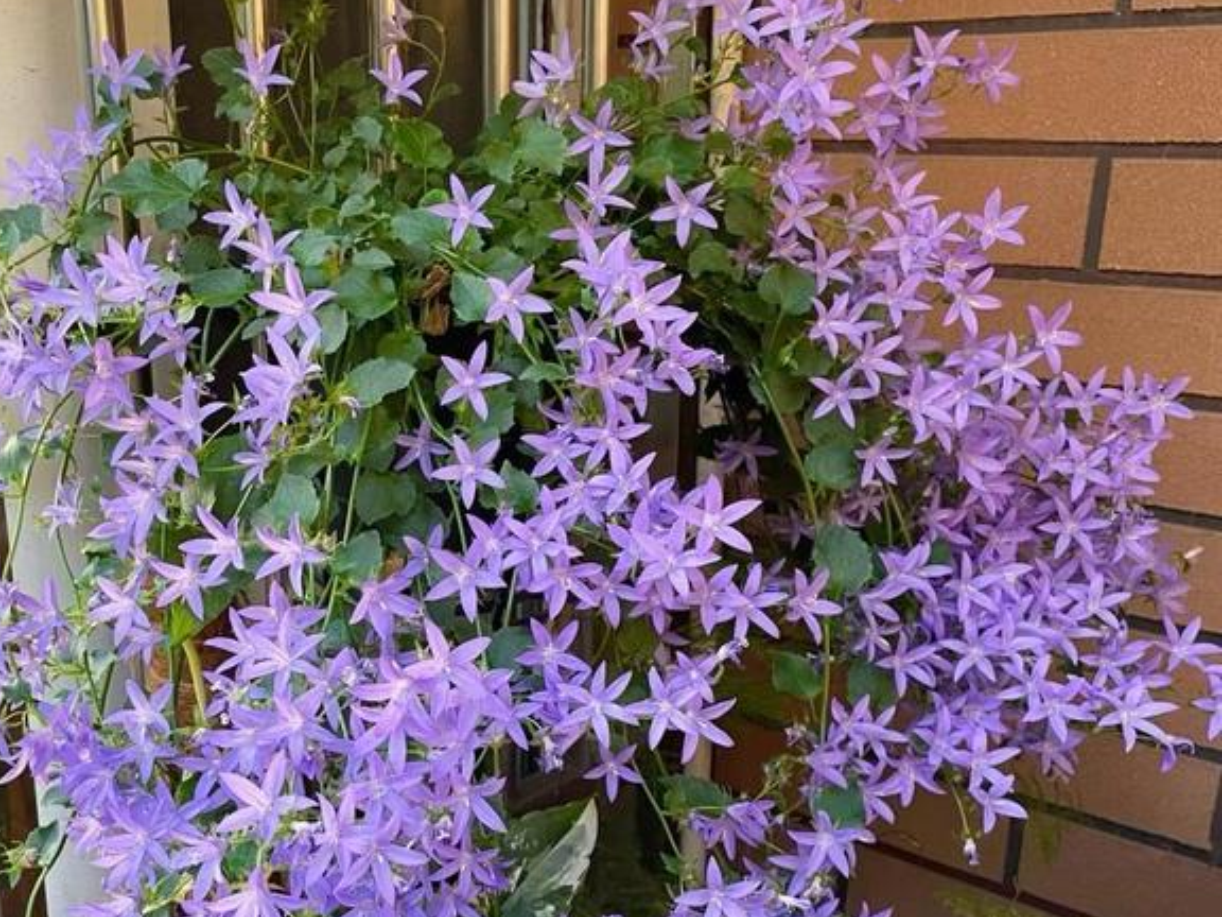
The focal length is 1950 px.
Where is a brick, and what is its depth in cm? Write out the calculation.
Position in the image: (1021, 187)
Edge pixels: (921, 160), (1085, 228)
Span in the image = sqrt((1085 - 921)**2 + (228 - 160)**2) = 178 px
Physical span ~ 9.9 cm
Depth = focal length * physical span / span in the image = 1950 * 9.9 / 178 = 108.5 cm
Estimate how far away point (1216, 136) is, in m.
1.024
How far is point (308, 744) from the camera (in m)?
0.728
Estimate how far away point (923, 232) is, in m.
0.846
